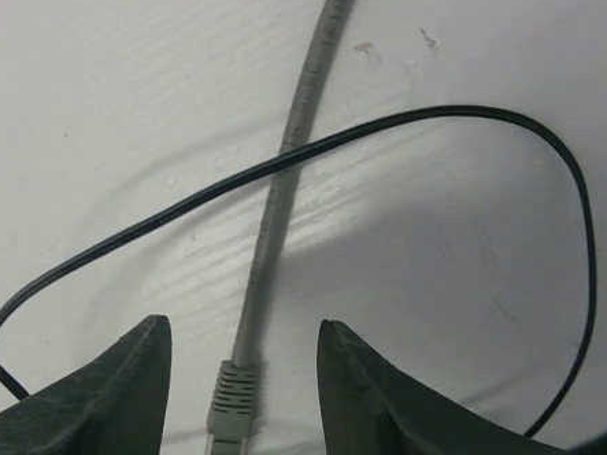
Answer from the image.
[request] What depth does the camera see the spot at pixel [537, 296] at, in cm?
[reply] 15.9 cm.
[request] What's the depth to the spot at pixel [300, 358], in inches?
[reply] 7.1 in.
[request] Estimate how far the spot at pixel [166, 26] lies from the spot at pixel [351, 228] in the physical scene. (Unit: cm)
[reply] 8.2 cm.
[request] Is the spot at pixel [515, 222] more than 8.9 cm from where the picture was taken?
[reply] Yes.
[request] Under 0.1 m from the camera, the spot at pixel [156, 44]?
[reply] No.
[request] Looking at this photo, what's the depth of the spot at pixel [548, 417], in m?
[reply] 0.162 m.
